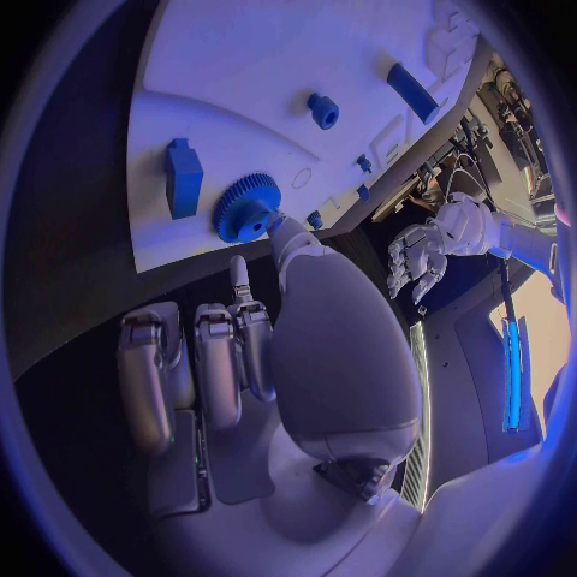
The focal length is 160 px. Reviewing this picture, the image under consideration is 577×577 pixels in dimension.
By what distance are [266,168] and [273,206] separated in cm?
2.9

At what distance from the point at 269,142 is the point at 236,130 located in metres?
0.028

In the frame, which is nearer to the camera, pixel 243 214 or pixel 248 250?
pixel 243 214

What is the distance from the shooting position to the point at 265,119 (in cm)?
6.5

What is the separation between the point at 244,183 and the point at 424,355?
2.502m

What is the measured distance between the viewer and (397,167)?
11.71 inches

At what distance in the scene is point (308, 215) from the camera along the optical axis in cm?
24.3

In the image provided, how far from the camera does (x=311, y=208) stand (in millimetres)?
228

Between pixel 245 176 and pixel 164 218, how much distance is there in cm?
6.3

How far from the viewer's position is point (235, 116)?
64mm

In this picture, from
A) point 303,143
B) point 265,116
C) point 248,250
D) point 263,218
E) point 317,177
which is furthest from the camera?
point 248,250

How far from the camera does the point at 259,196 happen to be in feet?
0.386

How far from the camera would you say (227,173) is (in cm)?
9.5

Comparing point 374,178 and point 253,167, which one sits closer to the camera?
point 253,167

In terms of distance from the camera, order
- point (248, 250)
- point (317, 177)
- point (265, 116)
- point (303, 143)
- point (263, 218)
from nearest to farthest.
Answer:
1. point (265, 116)
2. point (303, 143)
3. point (263, 218)
4. point (317, 177)
5. point (248, 250)

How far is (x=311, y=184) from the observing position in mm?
172

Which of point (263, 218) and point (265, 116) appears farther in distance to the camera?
point (263, 218)

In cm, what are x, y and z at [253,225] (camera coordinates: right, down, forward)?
(-2.5, -4.1, 12.6)

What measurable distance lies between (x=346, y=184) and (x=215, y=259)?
21.5 centimetres

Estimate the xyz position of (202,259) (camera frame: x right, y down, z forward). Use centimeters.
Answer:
(-9.6, -2.7, 17.5)

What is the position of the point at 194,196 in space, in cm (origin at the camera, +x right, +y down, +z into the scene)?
(-4.1, -3.3, 6.3)

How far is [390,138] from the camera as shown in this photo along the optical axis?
15.1 centimetres
